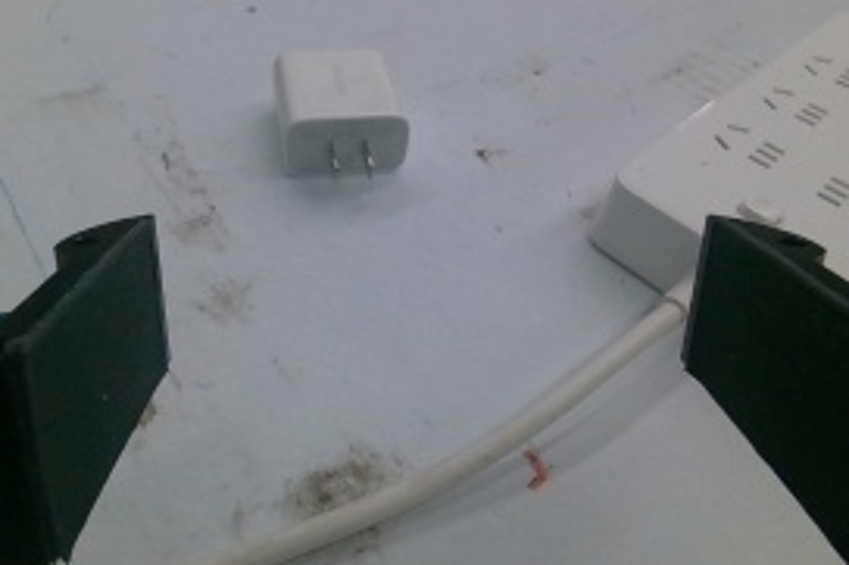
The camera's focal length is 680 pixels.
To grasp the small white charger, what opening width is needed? 4.3 cm
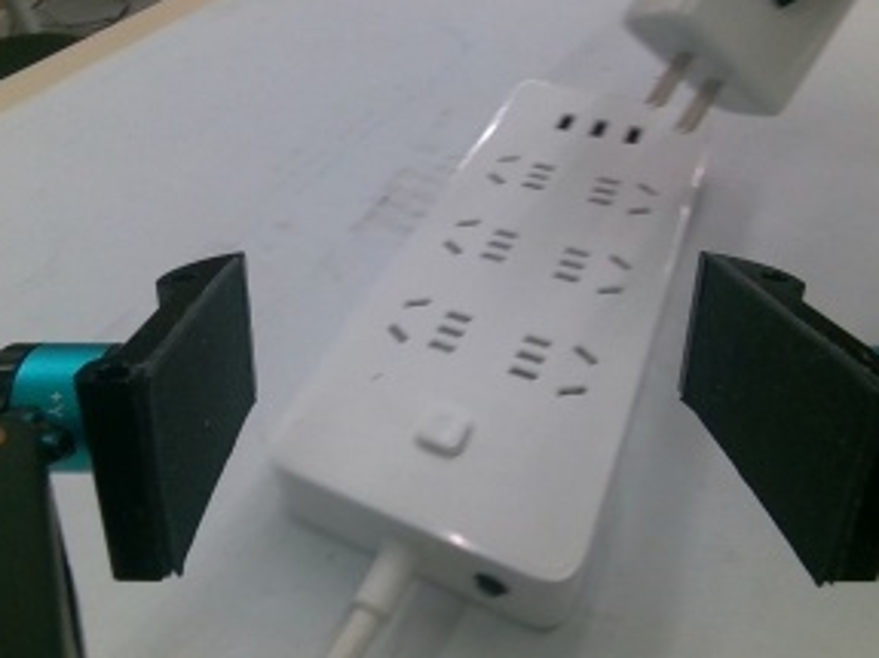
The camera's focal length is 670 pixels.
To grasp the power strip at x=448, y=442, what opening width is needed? 8.6 cm
